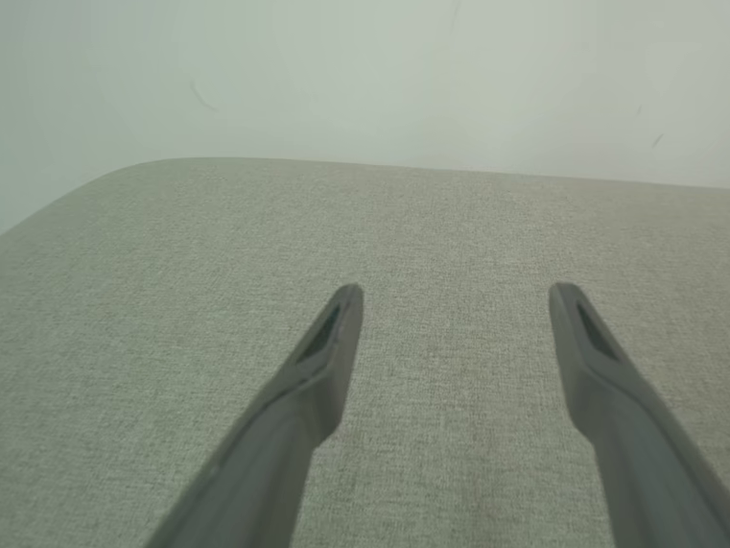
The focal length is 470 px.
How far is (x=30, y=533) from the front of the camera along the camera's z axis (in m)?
0.19

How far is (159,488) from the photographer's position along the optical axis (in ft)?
0.63

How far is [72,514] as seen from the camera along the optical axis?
19.0 cm

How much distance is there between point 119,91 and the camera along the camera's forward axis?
0.66 meters

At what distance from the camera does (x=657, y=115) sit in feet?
1.74

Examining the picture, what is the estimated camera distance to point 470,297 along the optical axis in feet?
0.86

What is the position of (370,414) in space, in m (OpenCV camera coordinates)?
(0.003, 0.062, 0.207)

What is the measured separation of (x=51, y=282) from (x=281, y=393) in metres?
0.30

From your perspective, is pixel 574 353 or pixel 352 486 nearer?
pixel 574 353

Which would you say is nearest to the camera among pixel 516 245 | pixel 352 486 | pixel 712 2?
pixel 352 486

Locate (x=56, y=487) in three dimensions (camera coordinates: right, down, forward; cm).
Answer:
(-12.0, 8.4, 19.9)

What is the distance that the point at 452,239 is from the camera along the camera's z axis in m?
0.32

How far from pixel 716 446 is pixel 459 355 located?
0.12 meters

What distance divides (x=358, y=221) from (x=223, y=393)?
0.544ft

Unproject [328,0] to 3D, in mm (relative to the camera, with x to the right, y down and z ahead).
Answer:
(-40, -313, 549)

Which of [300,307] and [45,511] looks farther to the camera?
[300,307]

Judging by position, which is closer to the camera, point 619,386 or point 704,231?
point 619,386

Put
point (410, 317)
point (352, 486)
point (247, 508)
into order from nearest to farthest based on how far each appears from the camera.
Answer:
1. point (247, 508)
2. point (352, 486)
3. point (410, 317)

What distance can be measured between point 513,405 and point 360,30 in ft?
1.65

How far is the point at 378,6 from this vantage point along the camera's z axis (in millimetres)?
542

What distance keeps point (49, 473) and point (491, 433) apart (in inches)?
7.11

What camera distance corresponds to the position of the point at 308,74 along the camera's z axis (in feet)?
1.96

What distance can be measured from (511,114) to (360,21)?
0.692 feet
